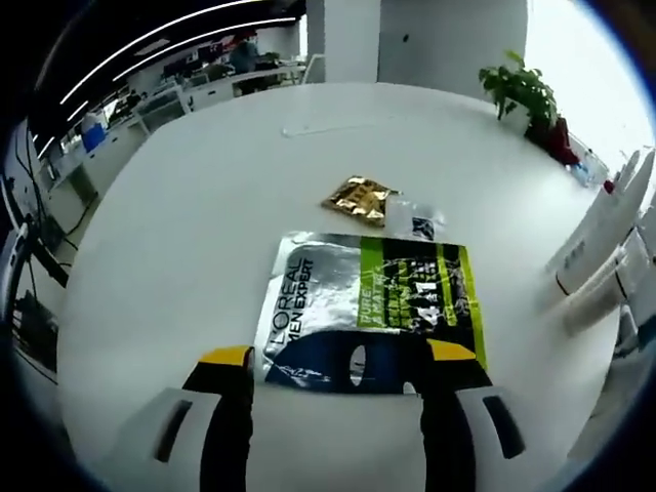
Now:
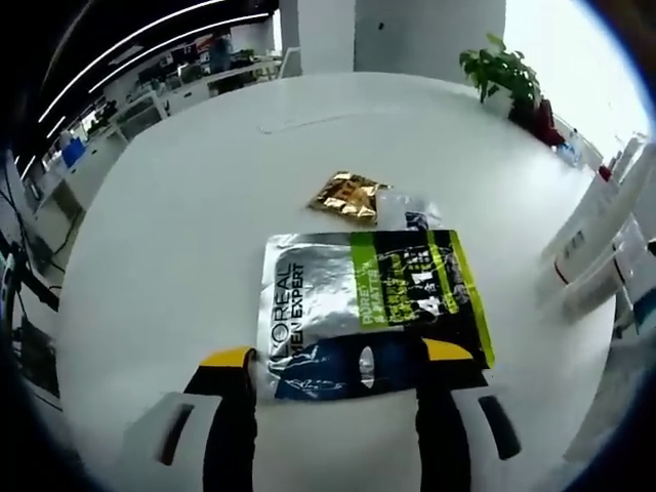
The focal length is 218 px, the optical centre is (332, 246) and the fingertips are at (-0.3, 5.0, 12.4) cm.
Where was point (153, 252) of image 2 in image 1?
[169, 239]
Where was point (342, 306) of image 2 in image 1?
[344, 303]
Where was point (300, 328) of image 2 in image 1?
[299, 318]
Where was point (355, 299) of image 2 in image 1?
[356, 298]
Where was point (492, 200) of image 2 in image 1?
[502, 215]
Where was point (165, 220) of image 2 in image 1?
[183, 211]
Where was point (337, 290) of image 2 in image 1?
[341, 288]
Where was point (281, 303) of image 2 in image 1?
[286, 294]
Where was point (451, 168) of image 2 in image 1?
[462, 181]
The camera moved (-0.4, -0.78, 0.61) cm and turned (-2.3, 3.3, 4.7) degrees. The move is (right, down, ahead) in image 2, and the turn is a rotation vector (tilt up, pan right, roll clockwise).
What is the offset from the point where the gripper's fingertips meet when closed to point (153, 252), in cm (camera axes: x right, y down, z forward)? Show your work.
In image 1: (169, 239)
Lens distortion: too large to triangulate
Depth ≈ 16.6 cm
Right of the camera ≈ -18.3 cm
Down from the camera ≈ 0.6 cm
From the fingertips = (right, down, depth) − fingertips = (-18.3, 0.6, 16.6) − (-0.3, 5.0, 12.4) = (-18.0, -4.4, 4.2) cm
Is that point where the fingertips would close? no
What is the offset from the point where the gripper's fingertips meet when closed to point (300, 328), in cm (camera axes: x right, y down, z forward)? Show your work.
In image 1: (299, 318)
Lens distortion: too large to triangulate
Depth ≈ 12.8 cm
Right of the camera ≈ -2.0 cm
Down from the camera ≈ 5.1 cm
From the fingertips = (right, down, depth) − fingertips = (-2.0, 5.1, 12.8) − (-0.3, 5.0, 12.4) = (-1.7, 0.1, 0.4) cm
Is that point where the fingertips would close? yes
